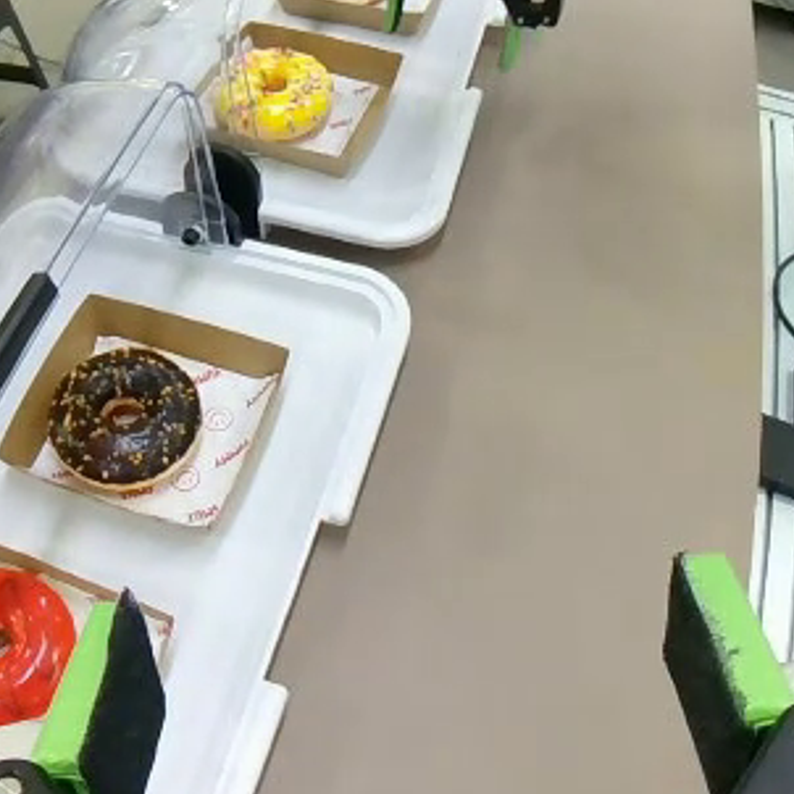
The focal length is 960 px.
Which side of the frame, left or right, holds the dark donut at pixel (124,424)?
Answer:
left
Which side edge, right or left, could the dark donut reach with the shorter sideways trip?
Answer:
left
